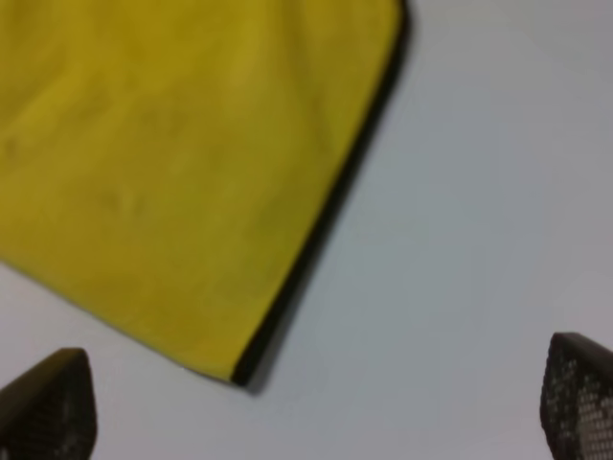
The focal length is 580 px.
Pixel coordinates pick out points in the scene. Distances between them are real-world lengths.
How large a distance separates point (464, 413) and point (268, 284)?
144 mm

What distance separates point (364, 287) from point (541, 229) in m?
0.127

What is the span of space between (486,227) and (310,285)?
0.400ft

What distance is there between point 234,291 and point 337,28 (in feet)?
0.602

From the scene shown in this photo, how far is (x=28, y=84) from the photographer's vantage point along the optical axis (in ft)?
1.177

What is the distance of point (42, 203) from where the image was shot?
1.116 feet

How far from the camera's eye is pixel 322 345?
35.4 cm

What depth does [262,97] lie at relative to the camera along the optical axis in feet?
1.187

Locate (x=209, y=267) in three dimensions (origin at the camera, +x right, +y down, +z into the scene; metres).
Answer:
(-0.057, 0.021, 0.338)

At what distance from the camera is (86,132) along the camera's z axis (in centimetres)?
35.0

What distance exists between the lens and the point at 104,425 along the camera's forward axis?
0.333m

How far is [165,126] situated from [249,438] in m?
0.190

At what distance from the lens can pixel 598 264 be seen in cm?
38.7

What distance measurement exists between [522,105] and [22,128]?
32.3 centimetres

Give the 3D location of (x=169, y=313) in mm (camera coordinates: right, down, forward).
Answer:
(-79, 47, 332)

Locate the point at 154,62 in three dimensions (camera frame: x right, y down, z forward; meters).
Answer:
(-0.095, -0.104, 0.364)

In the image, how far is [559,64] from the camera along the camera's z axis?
41.3cm

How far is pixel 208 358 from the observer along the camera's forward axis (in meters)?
0.327
